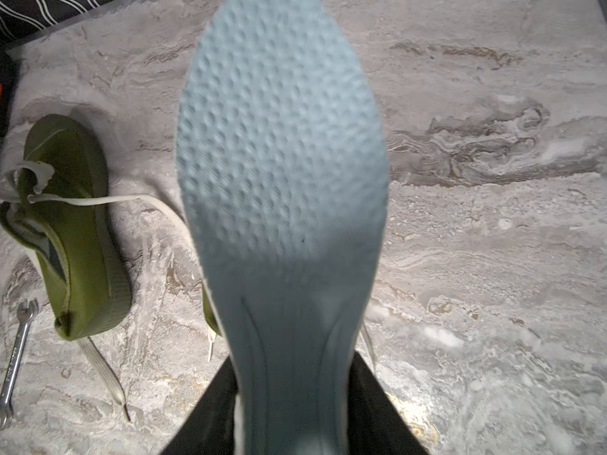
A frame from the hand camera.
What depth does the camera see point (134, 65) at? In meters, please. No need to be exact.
0.33m.

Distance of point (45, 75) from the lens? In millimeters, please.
355mm.

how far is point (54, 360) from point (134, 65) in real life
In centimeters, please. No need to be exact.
37cm.

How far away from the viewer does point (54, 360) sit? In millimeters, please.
307mm.

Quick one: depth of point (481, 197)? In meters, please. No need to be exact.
0.25m.

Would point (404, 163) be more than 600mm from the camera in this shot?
No.

